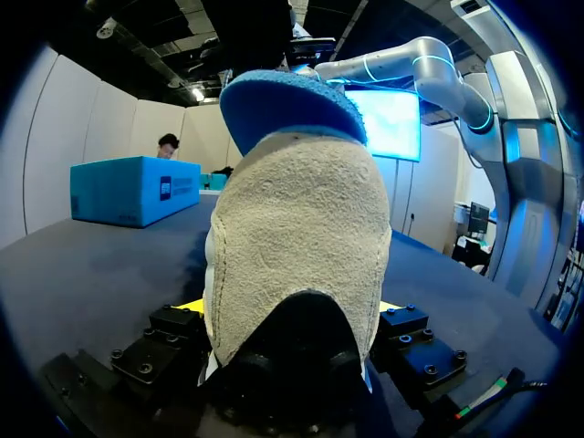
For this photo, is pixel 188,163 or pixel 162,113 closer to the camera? Pixel 188,163
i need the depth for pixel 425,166 2.02 meters
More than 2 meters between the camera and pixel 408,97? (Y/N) N
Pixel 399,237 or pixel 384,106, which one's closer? Pixel 399,237
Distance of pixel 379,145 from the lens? 1.45 meters
